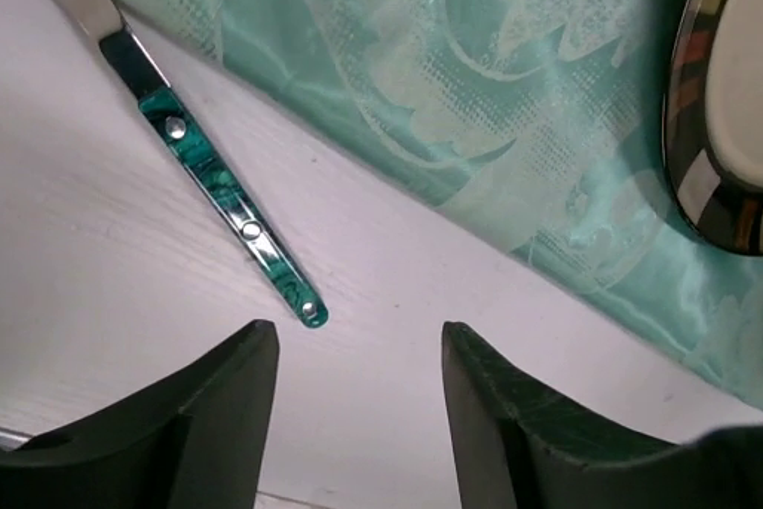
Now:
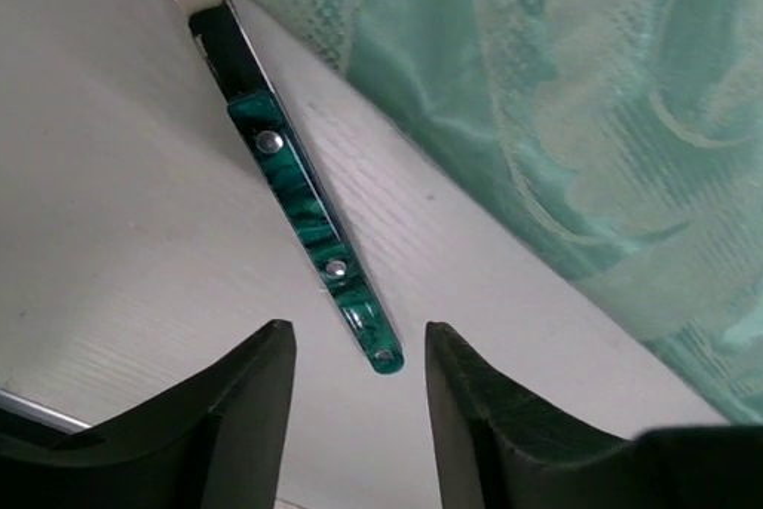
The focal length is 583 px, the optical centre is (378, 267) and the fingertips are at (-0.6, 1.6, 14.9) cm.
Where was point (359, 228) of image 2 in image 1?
[262, 195]
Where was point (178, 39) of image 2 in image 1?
[91, 61]
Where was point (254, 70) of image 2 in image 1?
[154, 73]
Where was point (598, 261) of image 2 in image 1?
[453, 183]
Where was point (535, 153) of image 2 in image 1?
[378, 100]
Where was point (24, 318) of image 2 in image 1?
out of view
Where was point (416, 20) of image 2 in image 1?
[264, 12]
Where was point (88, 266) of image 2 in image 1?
[42, 276]
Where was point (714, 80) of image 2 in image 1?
[495, 29]
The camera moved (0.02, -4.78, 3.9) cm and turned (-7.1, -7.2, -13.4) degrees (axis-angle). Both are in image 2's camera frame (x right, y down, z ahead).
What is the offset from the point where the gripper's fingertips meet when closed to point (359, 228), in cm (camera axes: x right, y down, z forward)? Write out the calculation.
Match in image 1: (262, 195)
Lens distortion: small
Without the rotation = (262, 195) rotated by (7.1, 7.2, 13.4) degrees = (363, 105)
Shift in y = 105 − 228 = -123 px
Pixels from centre = 105 − 267 = -162 px
Depth = (focal length × move down − pixels from centre × move ahead) / shift = (583 × (-4.78) − (-162) × 3.9) / (-123) = (-2786.74 − (-631.8)) / (-123) = -2154.94 / (-123) = 17.5 cm
Right of the camera = (x − centre x) × depth / focal length = (359 − 378) × 17.5 / 583 = -0.6 cm
Down from the camera = (y − centre y) × depth / focal length = (228 − 267) × 17.5 / 583 = -1.2 cm
From the fingertips = (right, down, depth) − fingertips = (-0.6, -1.2, 17.5) − (-0.6, 1.6, 14.9) = (0.0, -2.8, 2.6) cm
Between the fingers? no
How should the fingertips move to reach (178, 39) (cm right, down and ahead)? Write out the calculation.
Match in image 1: (91, 61)
Lens distortion: small
Without the rotation = (91, 61) rotated by (7.1, 7.2, 13.4) degrees = (226, -66)
Shift in y = -66 − 39 = -105 px
Pixels from centre = -66 − 267 = -333 px
Depth = (focal length × move down − pixels from centre × move ahead) / shift = (583 × (-4.78) − (-333) × 3.9) / (-105) = (-2786.74 − (-1298.7)) / (-105) = -1488.04 / (-105) = 14.2 cm
Right of the camera = (x − centre x) × depth / focal length = (178 − 378) × 14.2 / 583 = -4.9 cm
Down from the camera = (y − centre y) × depth / focal length = (39 − 267) × 14.2 / 583 = -5.6 cm
From the fingertips = (right, down, depth) − fingertips = (-4.9, -5.6, 14.2) − (-0.6, 1.6, 14.9) = (-4.3, -7.2, -0.7) cm
Between the fingers? no
